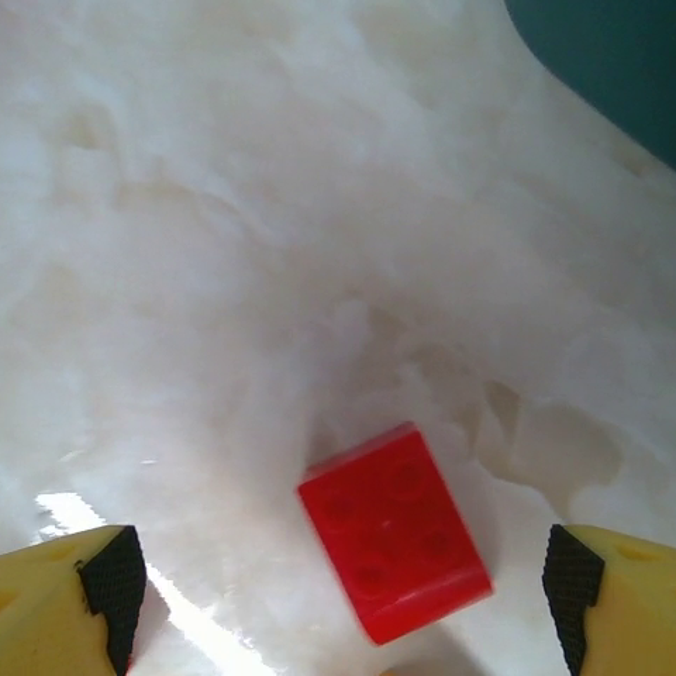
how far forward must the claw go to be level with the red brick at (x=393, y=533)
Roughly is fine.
About 25 millimeters, forward only.

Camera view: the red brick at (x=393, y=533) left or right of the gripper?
Hmm, right.

